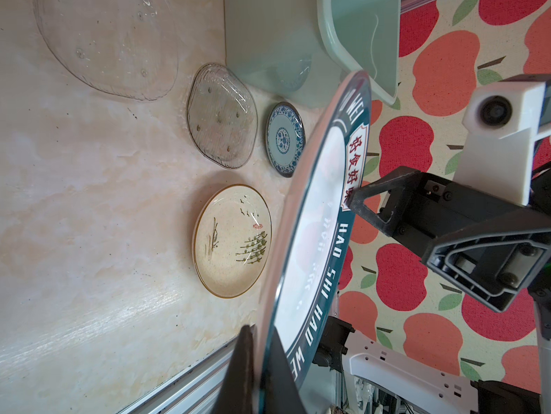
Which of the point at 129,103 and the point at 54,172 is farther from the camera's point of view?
the point at 129,103

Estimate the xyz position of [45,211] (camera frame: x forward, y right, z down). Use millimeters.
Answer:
(215, -230, 5)

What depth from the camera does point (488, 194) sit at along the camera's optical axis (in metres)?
0.19

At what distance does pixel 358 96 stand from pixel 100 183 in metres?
0.28

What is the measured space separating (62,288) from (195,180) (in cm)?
19.7

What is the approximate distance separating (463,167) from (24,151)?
1.300 ft

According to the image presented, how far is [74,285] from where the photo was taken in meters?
0.24

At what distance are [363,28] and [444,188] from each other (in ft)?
1.64

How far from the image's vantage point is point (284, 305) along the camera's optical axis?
0.433 feet

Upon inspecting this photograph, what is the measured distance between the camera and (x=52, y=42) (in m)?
0.21

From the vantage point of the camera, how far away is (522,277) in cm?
16.7

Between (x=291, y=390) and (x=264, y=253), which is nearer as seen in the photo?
(x=291, y=390)

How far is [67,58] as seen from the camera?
8.69 inches

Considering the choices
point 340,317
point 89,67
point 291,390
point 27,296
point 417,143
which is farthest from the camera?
point 340,317

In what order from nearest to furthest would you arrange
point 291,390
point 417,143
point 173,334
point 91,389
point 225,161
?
point 291,390
point 91,389
point 173,334
point 225,161
point 417,143

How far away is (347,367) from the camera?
47.2 centimetres

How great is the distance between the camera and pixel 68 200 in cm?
22.9

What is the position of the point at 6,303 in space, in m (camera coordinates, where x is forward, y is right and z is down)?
(0.198, -0.249, 0.083)

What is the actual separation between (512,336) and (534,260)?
2.062 ft

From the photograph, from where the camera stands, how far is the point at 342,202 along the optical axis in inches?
7.52

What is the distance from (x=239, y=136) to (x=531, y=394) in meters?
0.58

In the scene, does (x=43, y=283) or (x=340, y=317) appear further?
(x=340, y=317)

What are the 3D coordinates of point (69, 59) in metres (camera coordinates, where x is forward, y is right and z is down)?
(0.222, -0.214, -0.142)
